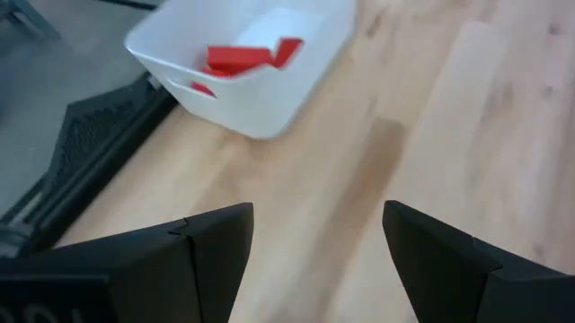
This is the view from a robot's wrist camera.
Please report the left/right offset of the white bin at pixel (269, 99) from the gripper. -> About 2.7 cm to the left, I think.
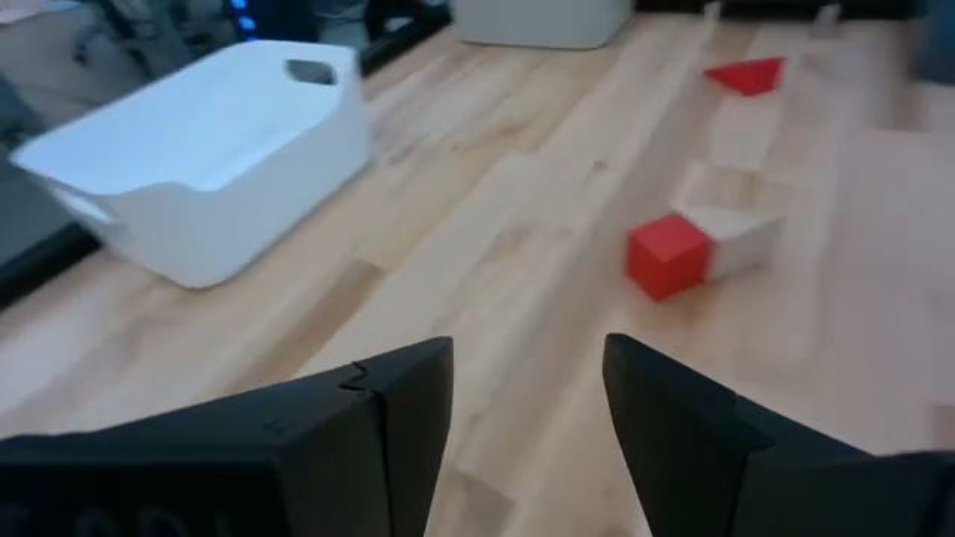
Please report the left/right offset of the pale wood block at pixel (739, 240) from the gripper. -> About 11.9 cm to the right, I think.
